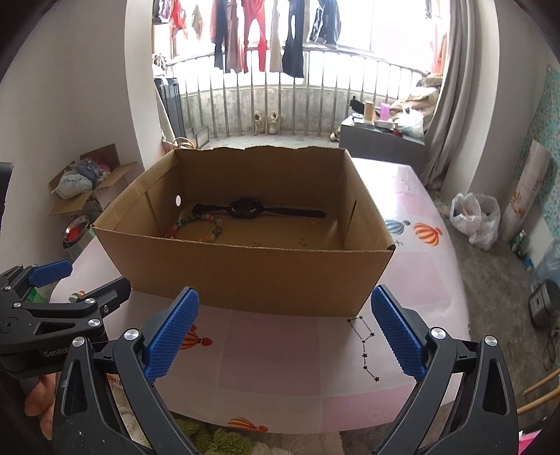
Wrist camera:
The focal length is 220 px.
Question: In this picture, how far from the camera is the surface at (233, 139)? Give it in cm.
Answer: about 215.2 centimeters

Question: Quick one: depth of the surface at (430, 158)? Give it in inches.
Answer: about 50.0 inches

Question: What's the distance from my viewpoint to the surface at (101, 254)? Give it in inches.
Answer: about 11.1 inches

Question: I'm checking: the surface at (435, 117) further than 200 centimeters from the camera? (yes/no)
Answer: no

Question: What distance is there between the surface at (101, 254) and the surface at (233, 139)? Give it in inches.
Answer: about 84.8 inches

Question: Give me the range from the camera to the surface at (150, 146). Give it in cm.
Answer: about 103.4 centimeters

